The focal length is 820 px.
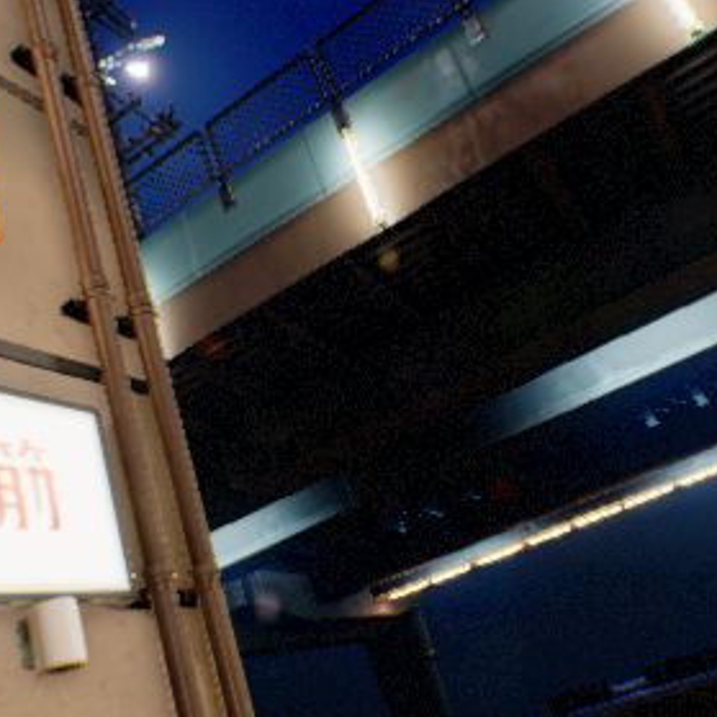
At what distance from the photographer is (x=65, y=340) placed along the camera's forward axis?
6769 millimetres

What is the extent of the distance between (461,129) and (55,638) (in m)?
10.2

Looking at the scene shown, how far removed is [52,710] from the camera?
16.3ft

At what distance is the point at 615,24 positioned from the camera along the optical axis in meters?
12.1

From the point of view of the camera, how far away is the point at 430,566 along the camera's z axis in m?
38.3

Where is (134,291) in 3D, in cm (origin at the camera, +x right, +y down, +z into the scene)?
(-203, -58, 741)

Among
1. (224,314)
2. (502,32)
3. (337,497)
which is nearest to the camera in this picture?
(502,32)

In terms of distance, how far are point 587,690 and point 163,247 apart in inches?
1284

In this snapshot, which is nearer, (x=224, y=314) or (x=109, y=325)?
(x=109, y=325)

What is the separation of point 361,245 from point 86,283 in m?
6.96

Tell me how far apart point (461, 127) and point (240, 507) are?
10328 millimetres

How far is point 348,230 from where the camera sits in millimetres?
13501

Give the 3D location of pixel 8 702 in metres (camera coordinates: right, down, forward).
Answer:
(-2.10, 2.07, 4.75)

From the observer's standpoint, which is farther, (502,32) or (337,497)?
(337,497)

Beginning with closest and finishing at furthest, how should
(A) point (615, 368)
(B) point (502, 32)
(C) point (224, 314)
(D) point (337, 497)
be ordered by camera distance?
(B) point (502, 32), (C) point (224, 314), (A) point (615, 368), (D) point (337, 497)

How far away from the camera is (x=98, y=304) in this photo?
6.83 metres

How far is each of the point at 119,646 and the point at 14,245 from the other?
3.37 metres

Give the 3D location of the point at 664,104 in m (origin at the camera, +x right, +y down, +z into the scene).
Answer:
(4.68, -3.86, 13.06)

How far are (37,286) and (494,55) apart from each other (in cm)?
867

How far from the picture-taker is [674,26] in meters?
11.6

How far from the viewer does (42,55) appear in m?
7.93

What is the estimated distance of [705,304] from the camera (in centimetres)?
1915
